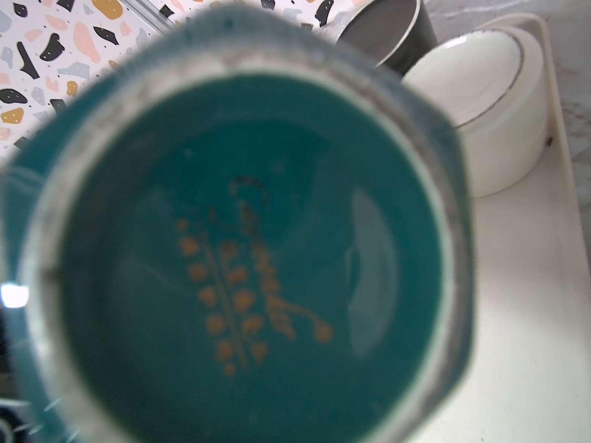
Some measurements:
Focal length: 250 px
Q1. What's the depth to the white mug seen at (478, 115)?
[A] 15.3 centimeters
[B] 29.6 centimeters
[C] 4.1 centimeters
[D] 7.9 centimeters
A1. A

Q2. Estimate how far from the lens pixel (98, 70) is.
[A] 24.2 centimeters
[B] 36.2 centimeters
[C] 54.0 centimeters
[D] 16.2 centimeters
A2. C

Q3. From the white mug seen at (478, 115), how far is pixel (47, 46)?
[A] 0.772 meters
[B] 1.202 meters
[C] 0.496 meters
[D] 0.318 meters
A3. A

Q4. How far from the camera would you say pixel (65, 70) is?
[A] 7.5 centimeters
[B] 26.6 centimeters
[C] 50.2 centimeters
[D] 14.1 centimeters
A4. C

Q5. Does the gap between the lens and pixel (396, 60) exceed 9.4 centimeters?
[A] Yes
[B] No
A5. A

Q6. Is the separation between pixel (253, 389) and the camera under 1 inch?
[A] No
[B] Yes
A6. A

